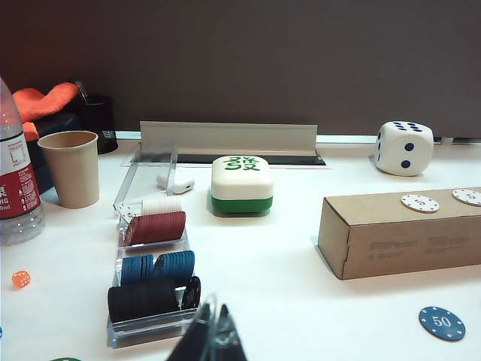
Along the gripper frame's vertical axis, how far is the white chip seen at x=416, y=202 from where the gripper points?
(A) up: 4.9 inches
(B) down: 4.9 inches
B
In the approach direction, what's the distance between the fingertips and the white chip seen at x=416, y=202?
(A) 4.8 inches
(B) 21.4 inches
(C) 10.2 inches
C
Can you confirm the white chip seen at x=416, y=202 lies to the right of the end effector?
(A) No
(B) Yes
B
